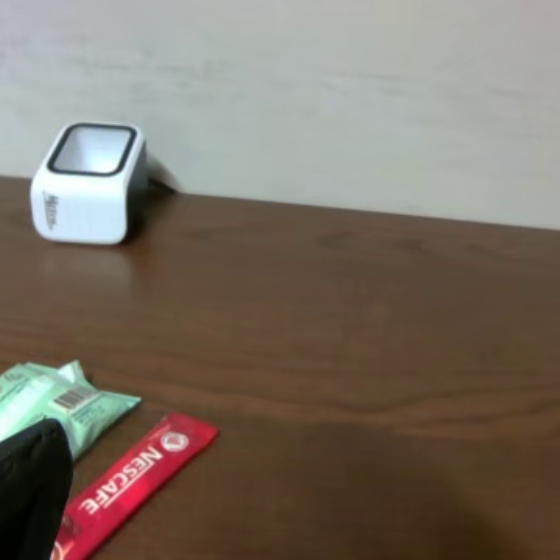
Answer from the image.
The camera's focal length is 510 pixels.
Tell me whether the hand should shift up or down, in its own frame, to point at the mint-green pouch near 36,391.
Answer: Down.
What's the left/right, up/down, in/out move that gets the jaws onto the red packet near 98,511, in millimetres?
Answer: 108 mm to the left / 135 mm down / 104 mm forward.
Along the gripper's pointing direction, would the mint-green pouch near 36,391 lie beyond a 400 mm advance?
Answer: No.
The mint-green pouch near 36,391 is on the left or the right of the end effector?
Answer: Left.
